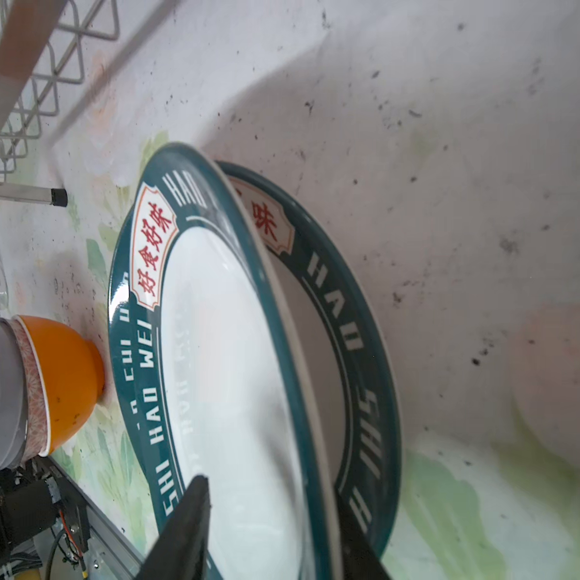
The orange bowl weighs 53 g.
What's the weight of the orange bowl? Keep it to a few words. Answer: 53 g
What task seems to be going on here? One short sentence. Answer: The gripper seems to be picking up or placing a dish.
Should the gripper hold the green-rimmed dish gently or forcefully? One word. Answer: Gently
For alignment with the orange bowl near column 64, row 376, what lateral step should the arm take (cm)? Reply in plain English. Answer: Around 15.4 cm to the left.
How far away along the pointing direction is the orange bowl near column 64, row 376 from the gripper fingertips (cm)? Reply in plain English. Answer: I'd say 15.2 cm.
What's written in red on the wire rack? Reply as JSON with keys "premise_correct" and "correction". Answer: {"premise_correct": false, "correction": "The red writing is on the dish rims, not the wire rack."}
